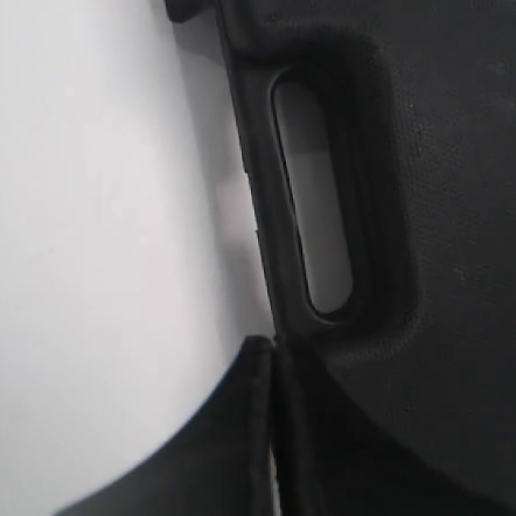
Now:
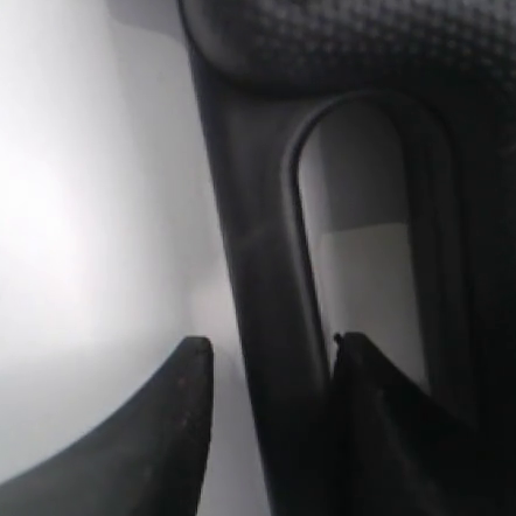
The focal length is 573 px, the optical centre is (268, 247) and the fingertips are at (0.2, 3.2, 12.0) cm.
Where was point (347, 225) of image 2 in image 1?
[299, 151]
